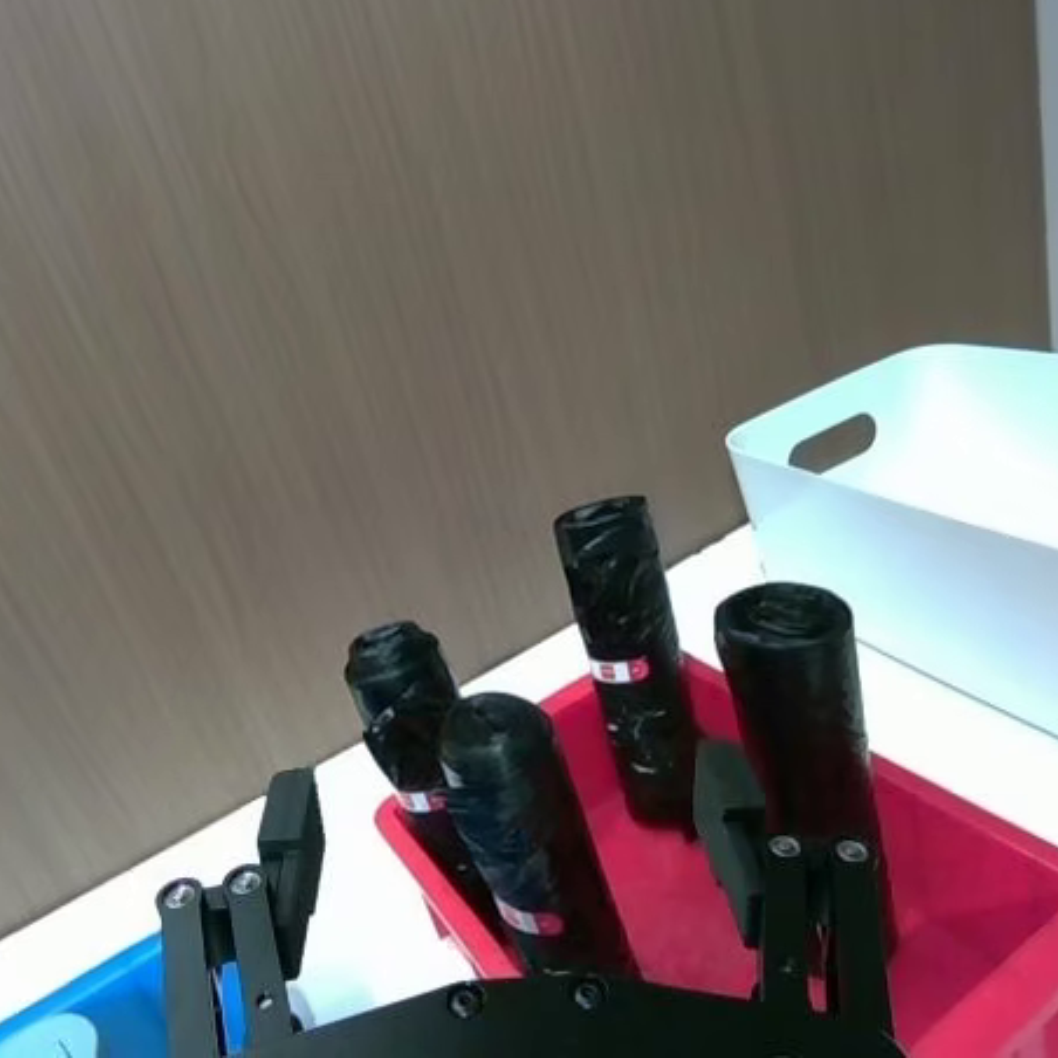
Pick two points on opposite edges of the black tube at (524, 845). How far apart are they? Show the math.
Real size ~ 4.0 cm
Edges: (475, 863), (586, 824)
Size in the image = sqrt((586 - 475)**2 + (863 - 824)**2) = 118 px
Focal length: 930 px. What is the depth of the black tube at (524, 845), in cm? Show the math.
Distance from the camera = focal length * real size / size in the image = 930 * 4.0 / 118 = 31.5 cm
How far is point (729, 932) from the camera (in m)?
0.391
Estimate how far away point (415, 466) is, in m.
0.589
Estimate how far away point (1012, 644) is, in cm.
43.1
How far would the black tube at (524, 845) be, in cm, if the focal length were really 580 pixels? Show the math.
Distance from the camera = focal length * real size / size in the image = 580 * 4.0 / 118 = 19.7 cm
